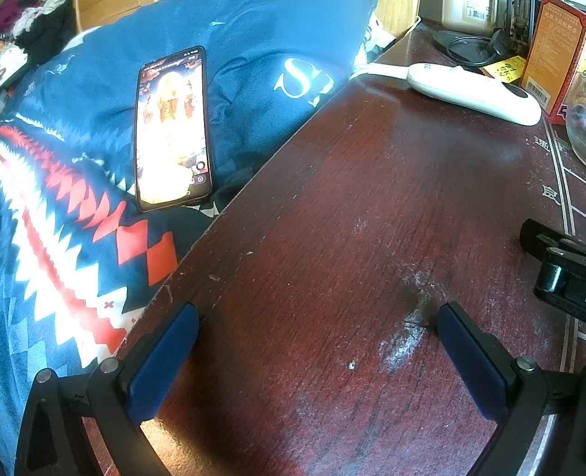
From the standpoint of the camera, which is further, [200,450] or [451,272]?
[451,272]

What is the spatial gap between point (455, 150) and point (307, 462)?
19.9cm

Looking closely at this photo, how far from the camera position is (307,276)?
0.127m

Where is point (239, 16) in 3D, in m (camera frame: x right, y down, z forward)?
(-0.066, -0.238, 0.234)

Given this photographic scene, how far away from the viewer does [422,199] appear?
144mm

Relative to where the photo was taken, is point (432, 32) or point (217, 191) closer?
point (217, 191)

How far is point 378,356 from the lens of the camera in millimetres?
104

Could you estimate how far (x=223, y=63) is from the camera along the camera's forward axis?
0.238 metres

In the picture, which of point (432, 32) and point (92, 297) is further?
point (432, 32)

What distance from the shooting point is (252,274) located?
0.130 meters

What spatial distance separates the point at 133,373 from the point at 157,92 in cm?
26.3

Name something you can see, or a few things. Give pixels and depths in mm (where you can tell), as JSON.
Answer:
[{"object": "table", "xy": [366, 217], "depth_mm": 141}, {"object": "blanket", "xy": [45, 240]}]

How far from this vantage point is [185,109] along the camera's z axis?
228 mm

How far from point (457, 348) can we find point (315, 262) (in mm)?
73

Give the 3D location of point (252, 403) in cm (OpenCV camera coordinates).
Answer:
(-1.7, 6.6, 9.8)

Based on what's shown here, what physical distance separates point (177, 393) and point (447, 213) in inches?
6.35

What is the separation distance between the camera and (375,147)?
169 mm

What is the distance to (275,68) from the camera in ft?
0.712
